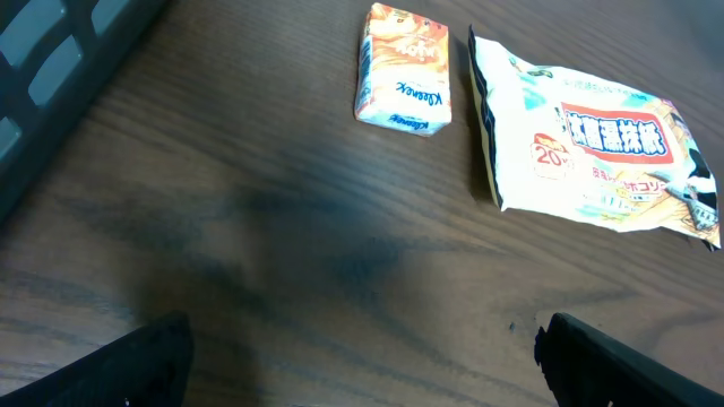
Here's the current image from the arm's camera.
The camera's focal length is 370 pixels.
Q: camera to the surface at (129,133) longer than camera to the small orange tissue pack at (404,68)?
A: No.
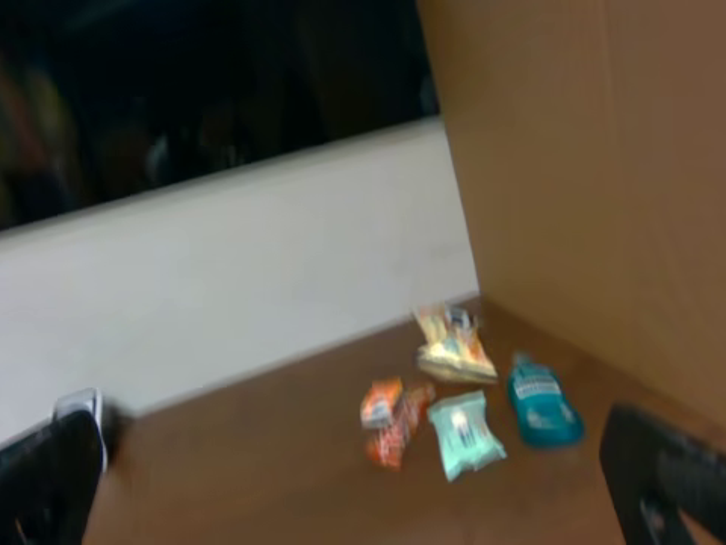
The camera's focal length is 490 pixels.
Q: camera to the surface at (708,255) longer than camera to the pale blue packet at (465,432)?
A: No.
